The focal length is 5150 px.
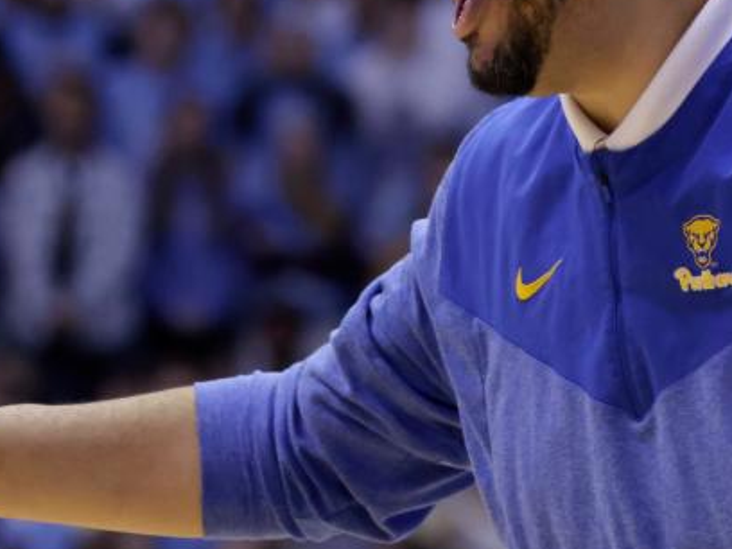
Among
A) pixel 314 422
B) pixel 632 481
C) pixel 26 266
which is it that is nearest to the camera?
pixel 632 481

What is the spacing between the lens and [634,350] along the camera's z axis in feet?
21.6

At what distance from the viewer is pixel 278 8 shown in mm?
21848

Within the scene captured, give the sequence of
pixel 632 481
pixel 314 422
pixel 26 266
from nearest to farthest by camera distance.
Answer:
pixel 632 481
pixel 314 422
pixel 26 266

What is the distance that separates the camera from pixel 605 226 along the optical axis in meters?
6.79

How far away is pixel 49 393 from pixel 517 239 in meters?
12.8

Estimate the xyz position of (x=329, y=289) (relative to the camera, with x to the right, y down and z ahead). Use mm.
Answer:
(-142, 59, 19946)

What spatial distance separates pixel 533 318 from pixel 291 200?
1349cm

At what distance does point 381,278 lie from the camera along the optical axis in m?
7.83

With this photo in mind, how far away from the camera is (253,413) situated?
7692mm

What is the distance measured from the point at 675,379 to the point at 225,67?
15.0 m

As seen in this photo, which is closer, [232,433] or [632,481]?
[632,481]

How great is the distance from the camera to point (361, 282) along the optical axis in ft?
65.9

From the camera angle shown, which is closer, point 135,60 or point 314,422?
point 314,422

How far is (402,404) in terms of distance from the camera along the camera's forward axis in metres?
7.59

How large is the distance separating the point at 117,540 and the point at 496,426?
11.0m

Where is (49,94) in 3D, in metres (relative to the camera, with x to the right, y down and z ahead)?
(-1.26, -0.72, 20.49)

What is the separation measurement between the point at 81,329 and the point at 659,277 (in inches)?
540

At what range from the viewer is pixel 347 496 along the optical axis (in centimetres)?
774

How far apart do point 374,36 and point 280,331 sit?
2365 millimetres

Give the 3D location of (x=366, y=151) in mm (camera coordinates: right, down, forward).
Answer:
(4, -497, 20793)

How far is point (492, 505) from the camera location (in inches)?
286

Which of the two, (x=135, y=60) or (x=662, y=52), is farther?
(x=135, y=60)
